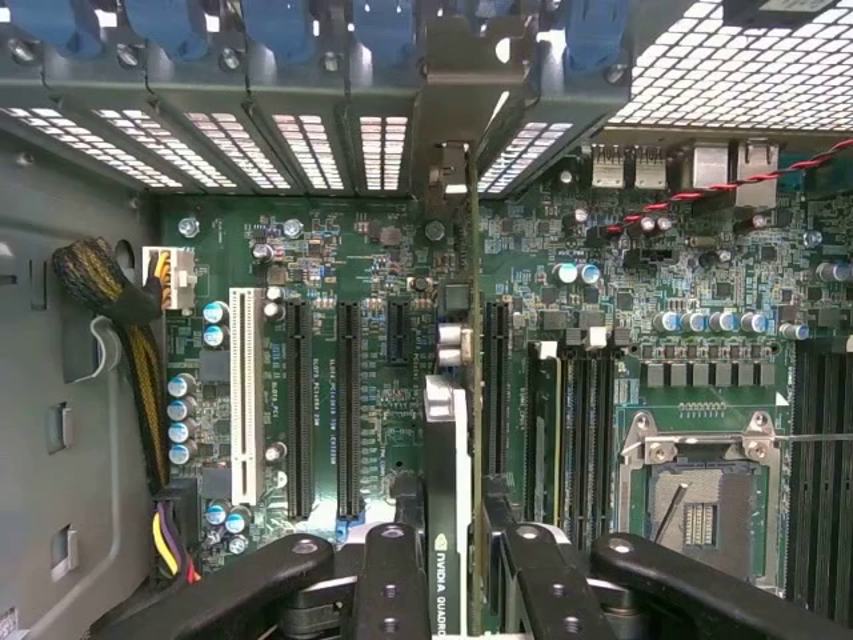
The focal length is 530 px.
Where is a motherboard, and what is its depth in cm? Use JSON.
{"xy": [644, 352], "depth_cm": 23.2}
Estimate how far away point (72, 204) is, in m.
0.16
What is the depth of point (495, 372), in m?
0.22
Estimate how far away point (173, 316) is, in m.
0.22
